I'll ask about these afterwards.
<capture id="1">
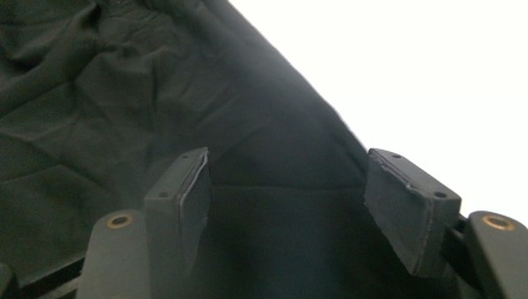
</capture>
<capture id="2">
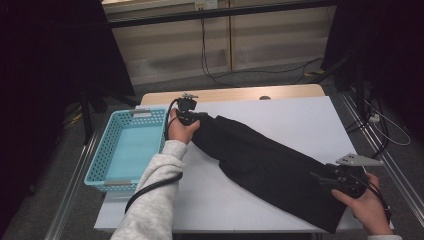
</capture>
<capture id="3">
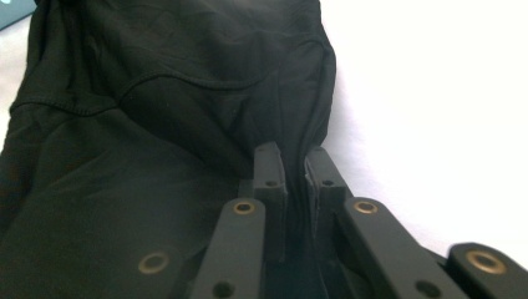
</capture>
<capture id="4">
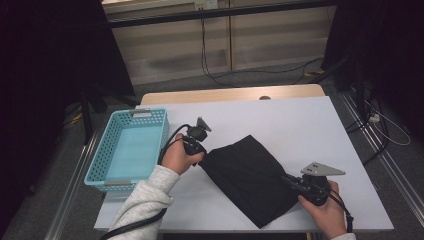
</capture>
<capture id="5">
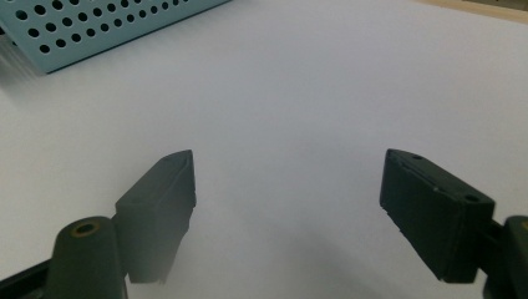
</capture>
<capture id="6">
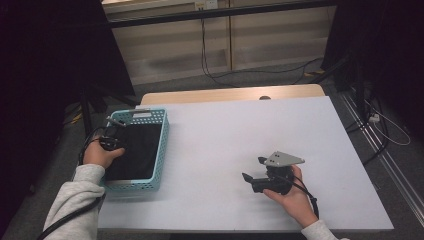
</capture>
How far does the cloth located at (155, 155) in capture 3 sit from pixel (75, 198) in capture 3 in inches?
1.7in
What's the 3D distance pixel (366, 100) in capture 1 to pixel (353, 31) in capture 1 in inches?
2.8in
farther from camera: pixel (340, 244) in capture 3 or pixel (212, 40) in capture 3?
pixel (212, 40) in capture 3
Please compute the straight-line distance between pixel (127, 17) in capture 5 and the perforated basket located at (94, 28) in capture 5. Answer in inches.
1.5in
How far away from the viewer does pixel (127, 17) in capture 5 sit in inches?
11.7in
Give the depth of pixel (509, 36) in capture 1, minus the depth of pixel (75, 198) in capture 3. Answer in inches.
2.2in
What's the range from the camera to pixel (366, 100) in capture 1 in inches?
6.8in
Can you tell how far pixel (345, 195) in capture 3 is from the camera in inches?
3.0in
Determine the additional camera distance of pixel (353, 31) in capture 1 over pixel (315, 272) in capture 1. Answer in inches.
4.1in
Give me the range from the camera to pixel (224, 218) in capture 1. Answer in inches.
5.2in
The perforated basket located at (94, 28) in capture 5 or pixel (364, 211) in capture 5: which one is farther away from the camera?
the perforated basket located at (94, 28) in capture 5
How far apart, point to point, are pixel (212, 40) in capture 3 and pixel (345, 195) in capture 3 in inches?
4.6in
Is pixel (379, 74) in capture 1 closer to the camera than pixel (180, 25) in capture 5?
yes
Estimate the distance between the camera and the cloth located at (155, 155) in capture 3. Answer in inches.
5.9in
